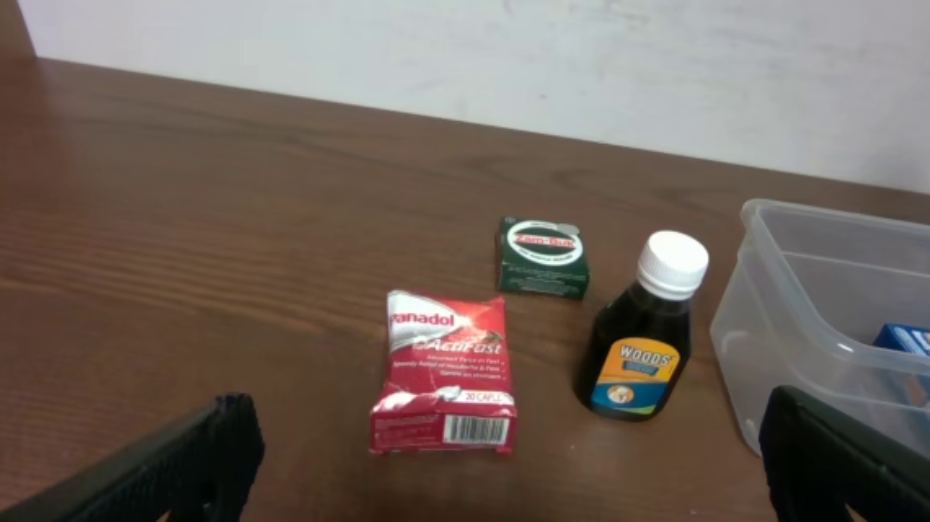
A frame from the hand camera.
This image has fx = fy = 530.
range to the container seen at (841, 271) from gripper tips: 13.3 inches.
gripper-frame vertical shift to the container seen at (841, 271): 4.1 inches down.
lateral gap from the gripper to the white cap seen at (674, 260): 3.1 inches right.
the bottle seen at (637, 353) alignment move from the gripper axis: 2.7 inches right, then 4.0 inches down.
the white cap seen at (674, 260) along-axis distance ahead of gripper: 5.4 inches.
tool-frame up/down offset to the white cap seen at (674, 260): 1.8 inches down.
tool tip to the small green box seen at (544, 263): 10.8 inches.
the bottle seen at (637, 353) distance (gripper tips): 7.3 inches.
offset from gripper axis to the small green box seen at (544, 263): 1.2 inches right, then 4.4 inches down.
